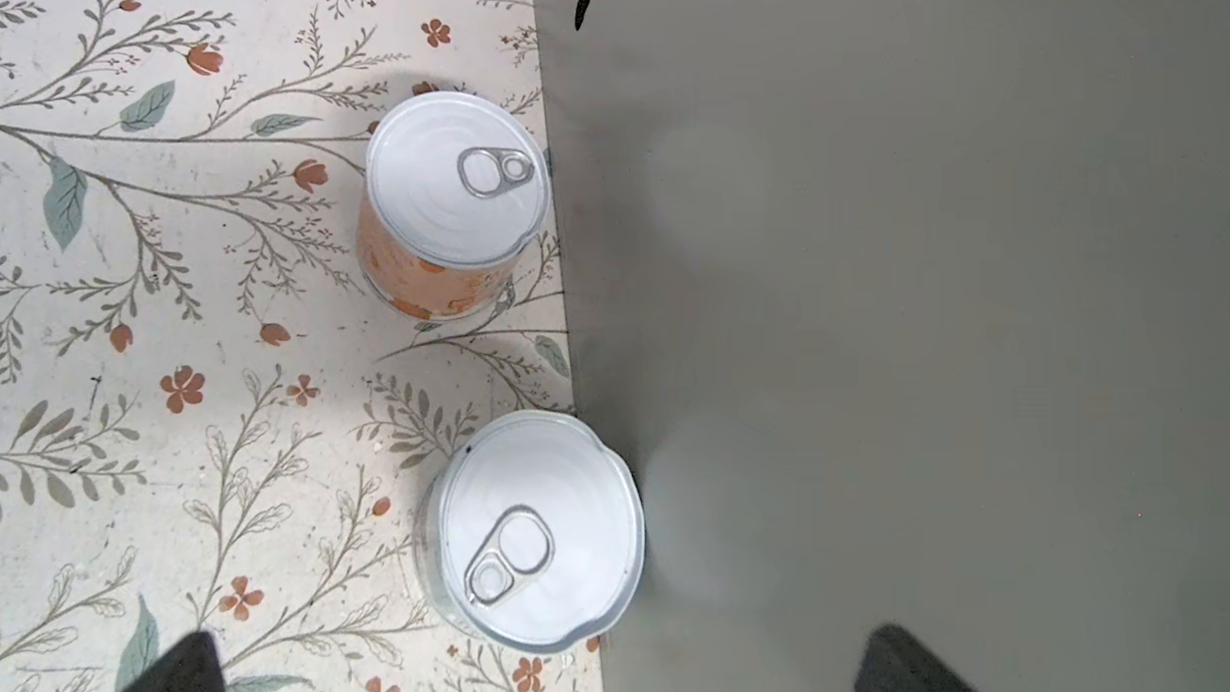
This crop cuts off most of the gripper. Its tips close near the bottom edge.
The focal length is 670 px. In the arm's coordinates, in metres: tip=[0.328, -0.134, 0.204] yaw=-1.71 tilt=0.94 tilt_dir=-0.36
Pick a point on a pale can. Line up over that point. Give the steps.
Pale can: at (536, 528)
Going straight down, the gripper lands at: (399, 643)
Error right in the picture ≈ 0.039 m
Error up in the picture ≈ 0.033 m
Picture right, in the arm's axes = (cos(yaw), sin(yaw)) = (cos(-1.71), sin(-1.71)) = (-0.139, -0.990)
Picture up, in the arm's axes = (-sin(yaw), cos(yaw)) = (0.990, -0.139)
Move = error right × picture right + error up × picture up = 0.039 × (-0.139, -0.990) + 0.033 × (0.990, -0.139) = (0.027, -0.043) m
Goal = tip + move = (0.328, -0.134) + (0.027, -0.043) = (0.355, -0.177) m
Distance to move = √(0.027² + (-0.043)²) = 0.051 m
Lined up before moving (within 0.02 m)? 0.051 ≥ 0.02, so no
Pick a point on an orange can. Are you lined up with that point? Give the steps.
Orange can: at (454, 191)
Going straight down, the gripper lands at: (399, 643)
Error right in the picture ≈ 0.004 m
Error up in the picture ≈ 0.152 m
Picture right, in the arm's axes = (cos(yaw), sin(yaw)) = (cos(-1.71), sin(-1.71)) = (-0.139, -0.990)
Picture up, in the arm's axes = (-sin(yaw), cos(yaw)) = (0.990, -0.139)
Move = error right × picture right + error up × picture up = 0.004 × (-0.139, -0.990) + 0.152 × (0.990, -0.139) = (0.150, -0.025) m
Goal = tip + move = (0.328, -0.134) + (0.150, -0.025) = (0.478, -0.159) m
Distance to move = √(0.150² + (-0.025)²) = 0.152 m
Lined up (within 0.02 m)? 0.152 ≥ 0.02, so no
